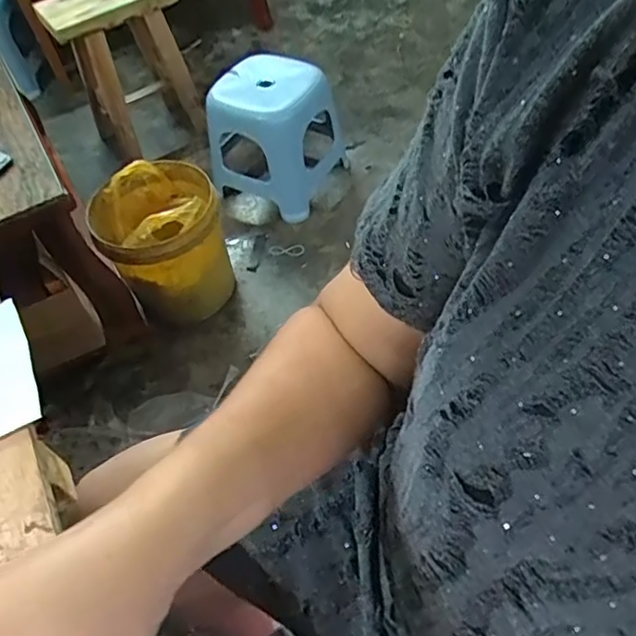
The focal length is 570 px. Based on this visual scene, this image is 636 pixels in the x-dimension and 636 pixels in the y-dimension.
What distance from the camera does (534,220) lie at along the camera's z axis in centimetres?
21.1

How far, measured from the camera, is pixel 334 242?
1.47 m

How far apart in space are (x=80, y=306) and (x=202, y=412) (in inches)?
12.82

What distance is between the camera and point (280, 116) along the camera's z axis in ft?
4.51

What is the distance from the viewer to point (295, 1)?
2.19 metres

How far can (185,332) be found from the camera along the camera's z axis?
4.331 feet

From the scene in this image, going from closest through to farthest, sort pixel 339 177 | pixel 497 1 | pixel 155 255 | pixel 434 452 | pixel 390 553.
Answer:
pixel 497 1
pixel 434 452
pixel 390 553
pixel 155 255
pixel 339 177

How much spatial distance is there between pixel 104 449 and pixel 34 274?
0.39m

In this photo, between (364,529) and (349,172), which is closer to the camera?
(364,529)

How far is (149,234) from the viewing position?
1.11m

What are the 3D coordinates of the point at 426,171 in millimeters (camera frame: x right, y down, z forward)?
(53, -71, 275)

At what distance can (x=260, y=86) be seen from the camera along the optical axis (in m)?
1.41

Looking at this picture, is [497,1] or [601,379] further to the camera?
[497,1]

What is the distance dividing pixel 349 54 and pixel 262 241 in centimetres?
88.3

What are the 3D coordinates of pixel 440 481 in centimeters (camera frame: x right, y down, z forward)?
(5.7, 7.6, 26.4)

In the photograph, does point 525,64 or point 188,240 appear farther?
point 188,240

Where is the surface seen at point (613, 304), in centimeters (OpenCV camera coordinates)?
(10.5, -0.5, 20.1)

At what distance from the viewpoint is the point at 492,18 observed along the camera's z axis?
0.755ft

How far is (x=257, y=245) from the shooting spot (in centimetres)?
148.5

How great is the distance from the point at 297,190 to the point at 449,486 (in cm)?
132.6

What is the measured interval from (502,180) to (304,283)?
1.18 m

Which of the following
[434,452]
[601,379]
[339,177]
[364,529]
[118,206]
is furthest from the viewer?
[339,177]

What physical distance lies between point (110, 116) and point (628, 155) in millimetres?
1823
